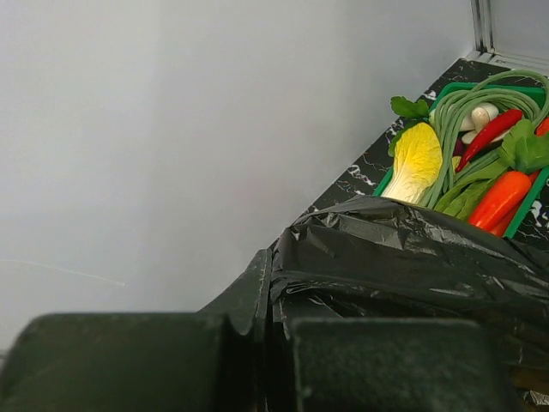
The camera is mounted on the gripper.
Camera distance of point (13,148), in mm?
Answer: 466 millimeters from the camera.
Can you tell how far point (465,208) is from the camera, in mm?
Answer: Its depth is about 549 millimeters.
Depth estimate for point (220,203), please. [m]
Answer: It's roughly 0.693 meters from the lens.
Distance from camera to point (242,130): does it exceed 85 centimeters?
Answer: Nope.
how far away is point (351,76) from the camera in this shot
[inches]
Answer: Its depth is about 27.1 inches.
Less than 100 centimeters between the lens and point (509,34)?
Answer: Yep.
